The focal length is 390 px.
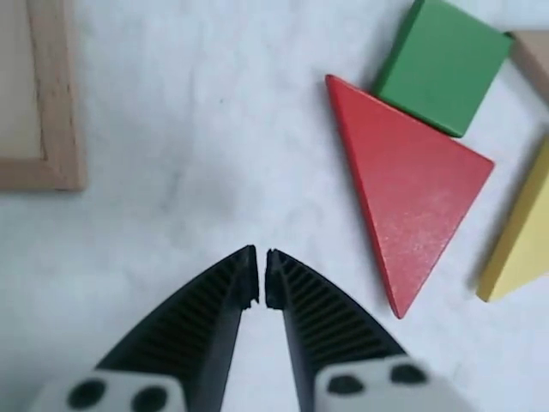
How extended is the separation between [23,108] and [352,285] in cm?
13.5

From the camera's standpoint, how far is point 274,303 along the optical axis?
118mm

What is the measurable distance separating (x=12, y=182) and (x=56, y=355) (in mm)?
71

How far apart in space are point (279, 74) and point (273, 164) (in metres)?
0.032

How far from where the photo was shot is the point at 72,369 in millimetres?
156

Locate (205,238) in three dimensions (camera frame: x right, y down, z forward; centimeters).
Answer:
(-3.0, 1.2, 14.8)

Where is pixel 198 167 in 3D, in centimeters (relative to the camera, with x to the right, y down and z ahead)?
(-3.1, -1.4, 14.1)

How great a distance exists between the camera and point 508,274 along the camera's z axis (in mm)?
151

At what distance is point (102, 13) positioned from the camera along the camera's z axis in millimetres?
127

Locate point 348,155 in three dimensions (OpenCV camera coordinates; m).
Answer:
(0.024, -0.018, 0.139)

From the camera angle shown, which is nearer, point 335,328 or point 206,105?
point 335,328

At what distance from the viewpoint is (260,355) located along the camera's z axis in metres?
0.161

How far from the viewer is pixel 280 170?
144 millimetres

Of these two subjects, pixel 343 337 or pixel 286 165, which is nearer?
pixel 343 337

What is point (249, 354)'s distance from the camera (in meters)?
0.161

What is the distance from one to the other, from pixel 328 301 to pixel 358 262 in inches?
2.25

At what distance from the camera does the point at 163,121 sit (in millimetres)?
136

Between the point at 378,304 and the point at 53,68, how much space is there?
0.478 ft

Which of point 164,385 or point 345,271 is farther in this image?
point 345,271

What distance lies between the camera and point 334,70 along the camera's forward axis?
0.137m

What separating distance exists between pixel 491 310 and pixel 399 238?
2.37 inches
